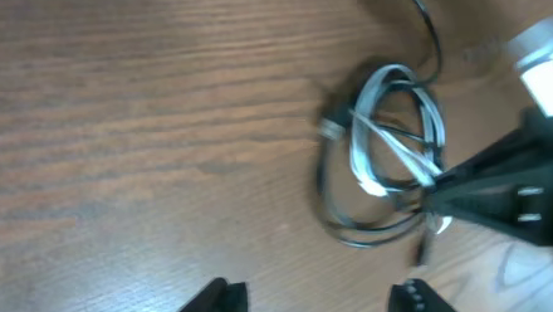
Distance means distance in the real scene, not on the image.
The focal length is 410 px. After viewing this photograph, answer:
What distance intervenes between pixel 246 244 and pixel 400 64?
0.219 meters

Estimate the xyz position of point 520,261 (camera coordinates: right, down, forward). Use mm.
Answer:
(287, 124, 450)

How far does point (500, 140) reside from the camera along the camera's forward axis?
0.253 m

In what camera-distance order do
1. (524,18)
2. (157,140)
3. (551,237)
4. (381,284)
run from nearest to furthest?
1. (551,237)
2. (157,140)
3. (381,284)
4. (524,18)

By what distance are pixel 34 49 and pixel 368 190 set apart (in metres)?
0.263

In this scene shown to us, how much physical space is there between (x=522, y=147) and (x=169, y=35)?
244 mm

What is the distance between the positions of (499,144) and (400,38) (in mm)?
174

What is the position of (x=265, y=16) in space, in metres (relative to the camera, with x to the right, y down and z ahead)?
(-0.008, -0.109, 0.324)

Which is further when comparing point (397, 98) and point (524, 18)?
point (524, 18)

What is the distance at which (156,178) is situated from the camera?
280 mm

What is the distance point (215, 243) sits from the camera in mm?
295

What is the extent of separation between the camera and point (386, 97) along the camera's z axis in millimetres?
373

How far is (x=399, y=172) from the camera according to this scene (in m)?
0.374

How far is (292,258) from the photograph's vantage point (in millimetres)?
320

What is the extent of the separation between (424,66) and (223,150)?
22.7cm

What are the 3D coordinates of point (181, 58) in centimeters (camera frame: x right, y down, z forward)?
(-6.5, -6.8, 29.3)

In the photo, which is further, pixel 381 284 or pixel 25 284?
pixel 381 284

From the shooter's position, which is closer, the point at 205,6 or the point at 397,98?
the point at 205,6

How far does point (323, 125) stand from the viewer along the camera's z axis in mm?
340

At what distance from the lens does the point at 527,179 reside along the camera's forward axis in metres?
0.223

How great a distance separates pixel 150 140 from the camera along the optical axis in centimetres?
28.0

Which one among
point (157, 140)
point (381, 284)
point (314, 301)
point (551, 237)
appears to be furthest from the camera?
point (381, 284)

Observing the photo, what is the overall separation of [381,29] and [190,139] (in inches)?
8.23
